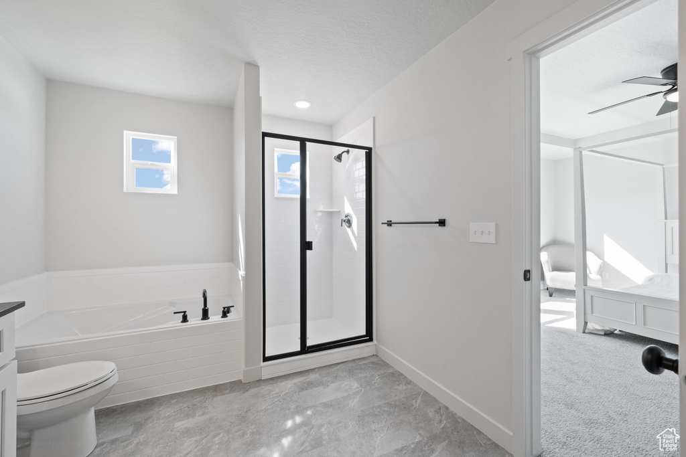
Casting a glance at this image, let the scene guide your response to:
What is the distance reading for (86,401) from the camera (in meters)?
1.64

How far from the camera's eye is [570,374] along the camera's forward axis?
8.36ft

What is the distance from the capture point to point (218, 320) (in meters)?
2.48

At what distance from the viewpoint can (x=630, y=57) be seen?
7.93 feet

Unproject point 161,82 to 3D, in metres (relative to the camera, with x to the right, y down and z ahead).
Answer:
(-1.65, -1.33, 2.84)

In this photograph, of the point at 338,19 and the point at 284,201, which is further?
the point at 284,201

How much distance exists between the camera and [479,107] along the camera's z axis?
188 cm

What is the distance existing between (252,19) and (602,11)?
182 centimetres

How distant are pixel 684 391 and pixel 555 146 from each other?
500cm

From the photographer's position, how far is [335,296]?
3.15m

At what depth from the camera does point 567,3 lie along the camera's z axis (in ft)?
4.63

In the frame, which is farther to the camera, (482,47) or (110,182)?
(110,182)

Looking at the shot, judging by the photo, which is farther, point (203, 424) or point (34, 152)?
point (34, 152)

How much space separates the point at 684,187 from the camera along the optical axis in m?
0.93

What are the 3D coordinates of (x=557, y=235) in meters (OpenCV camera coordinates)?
(4.17, 0.14, 6.07)

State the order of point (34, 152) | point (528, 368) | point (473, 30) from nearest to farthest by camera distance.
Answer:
point (528, 368), point (473, 30), point (34, 152)

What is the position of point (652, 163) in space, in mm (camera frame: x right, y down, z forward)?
(3968, -832, 3998)

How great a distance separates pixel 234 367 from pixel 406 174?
208 centimetres

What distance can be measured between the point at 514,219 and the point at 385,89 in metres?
1.75

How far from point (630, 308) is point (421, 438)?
111 inches

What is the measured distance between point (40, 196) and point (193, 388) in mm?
2110

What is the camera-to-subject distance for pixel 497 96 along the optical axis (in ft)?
5.79

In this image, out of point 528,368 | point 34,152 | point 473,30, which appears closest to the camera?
point 528,368
